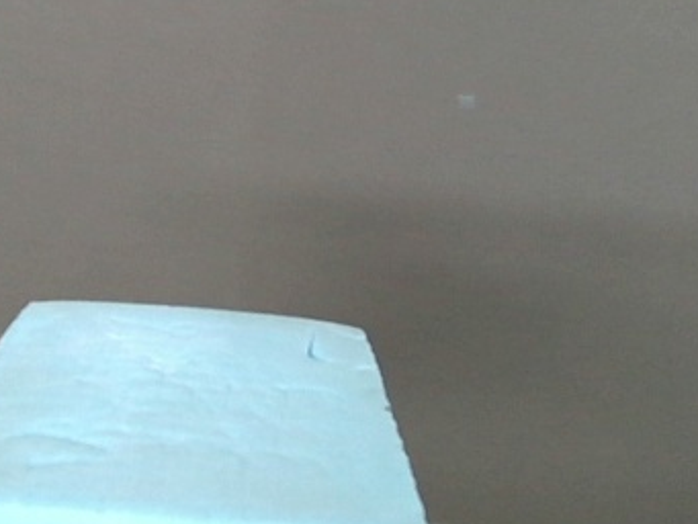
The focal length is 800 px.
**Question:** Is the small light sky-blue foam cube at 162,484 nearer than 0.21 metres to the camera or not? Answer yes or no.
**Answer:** Yes.

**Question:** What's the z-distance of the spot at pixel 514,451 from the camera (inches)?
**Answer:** 22.9 inches.

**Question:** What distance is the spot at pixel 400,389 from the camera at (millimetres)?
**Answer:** 556 millimetres.

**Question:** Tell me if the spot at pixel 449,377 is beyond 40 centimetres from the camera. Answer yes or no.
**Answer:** Yes.

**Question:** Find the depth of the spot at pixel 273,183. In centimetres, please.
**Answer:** 49.6 centimetres.

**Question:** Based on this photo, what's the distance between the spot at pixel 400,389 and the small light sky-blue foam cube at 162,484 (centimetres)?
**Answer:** 46.1 centimetres.

